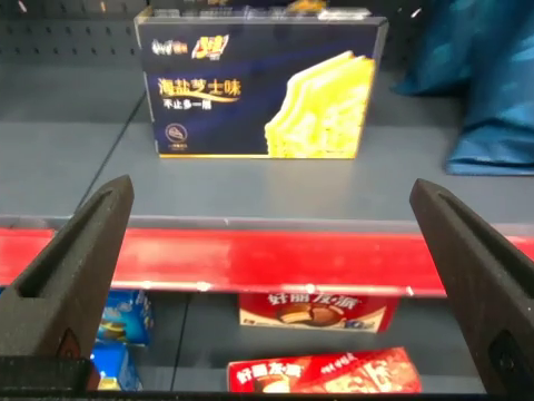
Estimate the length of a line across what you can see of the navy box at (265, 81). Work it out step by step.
True span ≈ 16.8 cm
Endpoints: (145, 81), (374, 81)
Apparent span = 374 − 145 = 229 px
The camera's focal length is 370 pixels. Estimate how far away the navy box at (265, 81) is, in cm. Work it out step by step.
Depth = focal length × true span / apparent span = 370 × 16.8 / 229 = 27.1 cm
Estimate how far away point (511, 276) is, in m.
0.083
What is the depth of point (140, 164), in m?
0.297
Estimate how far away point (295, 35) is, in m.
0.248
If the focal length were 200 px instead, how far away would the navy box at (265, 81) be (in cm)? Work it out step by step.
Depth = focal length × true span / apparent span = 200 × 16.8 / 229 = 14.7 cm
